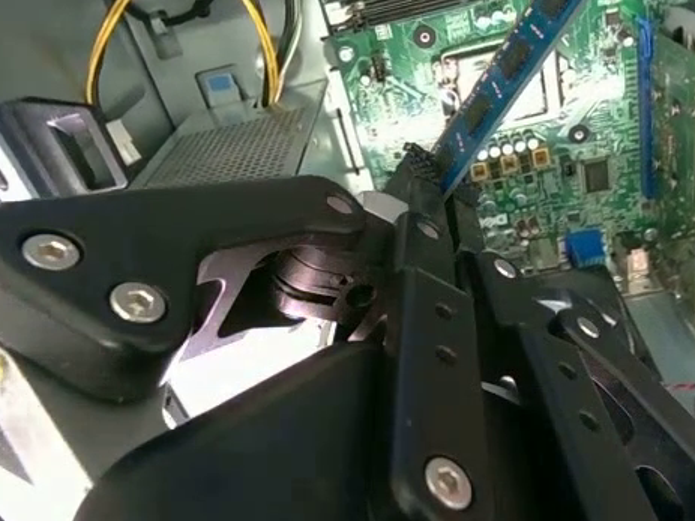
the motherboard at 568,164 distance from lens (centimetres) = 33.9
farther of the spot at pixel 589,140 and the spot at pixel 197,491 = spot at pixel 589,140
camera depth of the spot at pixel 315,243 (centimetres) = 10.6
